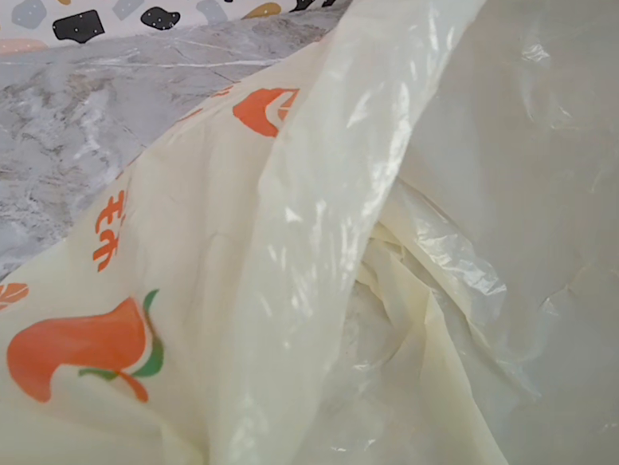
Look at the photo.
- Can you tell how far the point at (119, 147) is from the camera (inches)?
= 17.6
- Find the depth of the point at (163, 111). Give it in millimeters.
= 491
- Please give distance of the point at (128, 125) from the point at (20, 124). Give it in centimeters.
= 9.9
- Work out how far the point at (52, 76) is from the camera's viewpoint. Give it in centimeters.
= 51.4
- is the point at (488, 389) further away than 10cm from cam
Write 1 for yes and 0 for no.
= 1
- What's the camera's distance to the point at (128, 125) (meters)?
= 0.470
